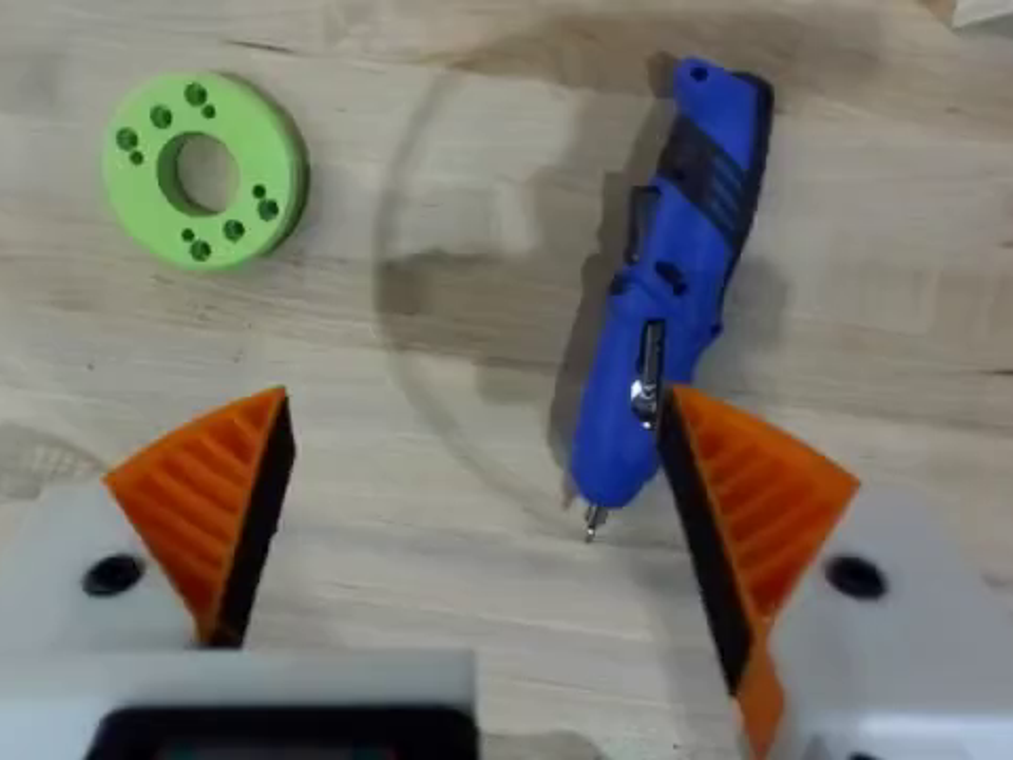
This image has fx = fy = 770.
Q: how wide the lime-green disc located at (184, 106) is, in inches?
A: 3.6 inches.
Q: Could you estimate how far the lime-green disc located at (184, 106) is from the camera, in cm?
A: 34.1 centimeters.
